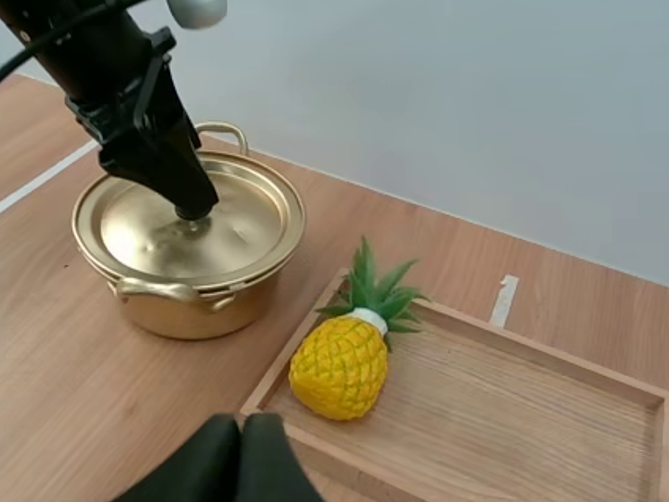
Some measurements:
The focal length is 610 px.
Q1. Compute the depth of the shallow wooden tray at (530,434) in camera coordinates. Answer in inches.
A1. Approx. 16.2 in

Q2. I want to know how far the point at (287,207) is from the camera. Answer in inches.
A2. Approx. 18.6 in

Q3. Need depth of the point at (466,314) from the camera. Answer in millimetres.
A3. Approx. 470 mm

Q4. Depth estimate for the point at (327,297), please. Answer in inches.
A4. Approx. 18.5 in

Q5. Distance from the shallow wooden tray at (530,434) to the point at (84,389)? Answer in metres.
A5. Approx. 0.308 m

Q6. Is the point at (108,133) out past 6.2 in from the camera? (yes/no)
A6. Yes

